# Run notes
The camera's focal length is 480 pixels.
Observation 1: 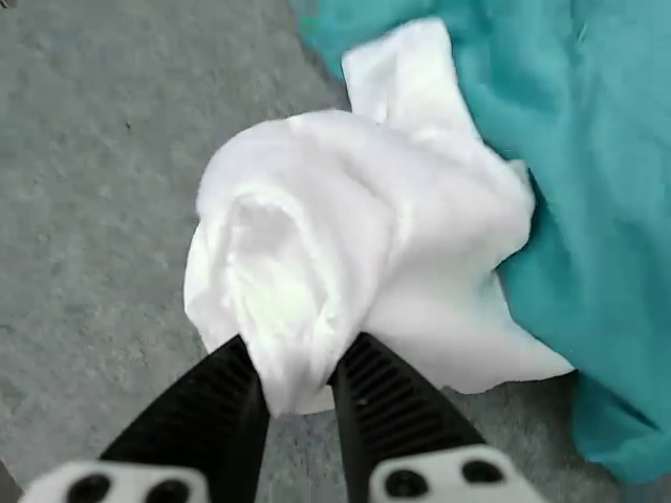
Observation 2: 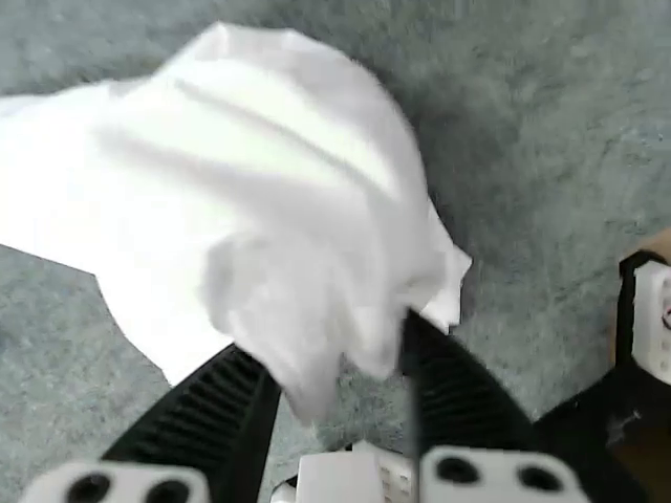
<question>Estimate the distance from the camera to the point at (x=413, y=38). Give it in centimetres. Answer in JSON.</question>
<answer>{"result_cm": 22.4}</answer>
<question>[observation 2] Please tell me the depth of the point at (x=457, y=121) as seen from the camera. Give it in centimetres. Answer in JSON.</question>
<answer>{"result_cm": 22.9}</answer>
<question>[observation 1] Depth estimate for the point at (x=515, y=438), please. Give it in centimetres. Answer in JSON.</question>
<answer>{"result_cm": 23.0}</answer>
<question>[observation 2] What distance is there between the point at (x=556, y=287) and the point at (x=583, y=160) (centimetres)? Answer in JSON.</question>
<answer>{"result_cm": 6.3}</answer>
